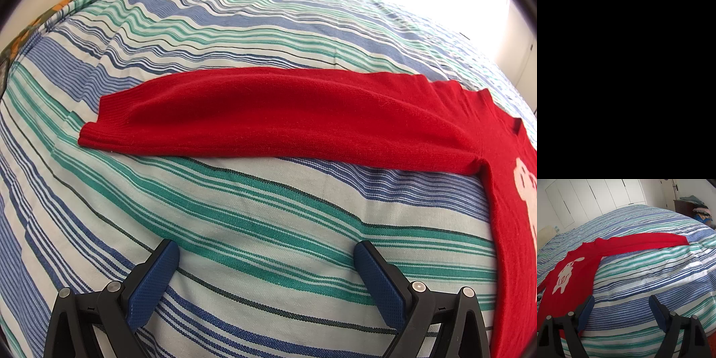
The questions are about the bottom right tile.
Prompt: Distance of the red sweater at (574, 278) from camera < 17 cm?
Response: No

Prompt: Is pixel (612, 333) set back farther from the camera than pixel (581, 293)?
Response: No

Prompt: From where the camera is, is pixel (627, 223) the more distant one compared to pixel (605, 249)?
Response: Yes

